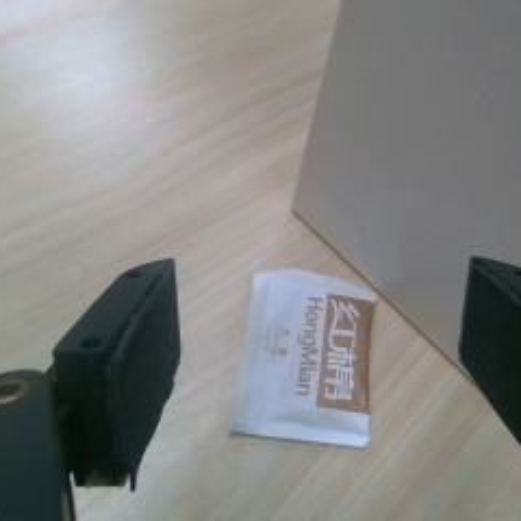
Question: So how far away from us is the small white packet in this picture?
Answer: 16.9 cm.

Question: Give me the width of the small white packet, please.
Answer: 4.6 cm.

